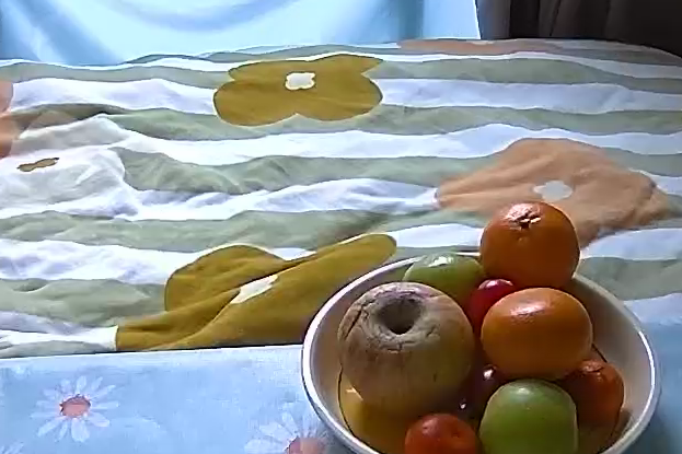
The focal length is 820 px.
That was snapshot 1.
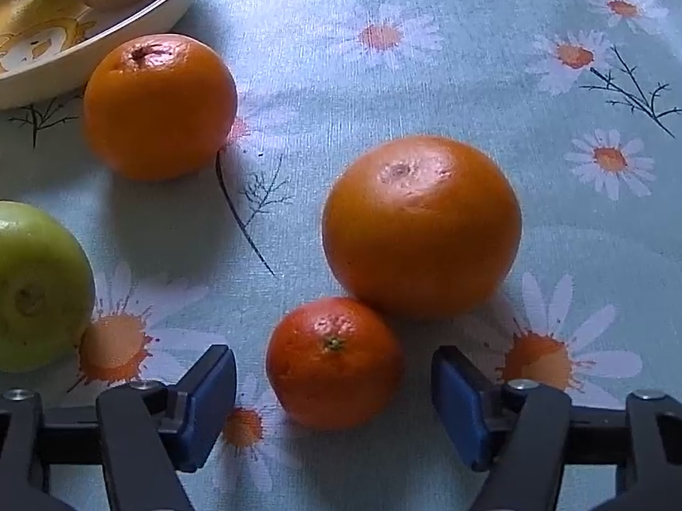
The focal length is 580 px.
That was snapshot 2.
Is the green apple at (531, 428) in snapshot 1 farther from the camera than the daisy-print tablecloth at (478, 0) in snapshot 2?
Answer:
yep
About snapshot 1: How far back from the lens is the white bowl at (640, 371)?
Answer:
0.450 m
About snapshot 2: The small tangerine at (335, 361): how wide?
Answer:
0.035 m
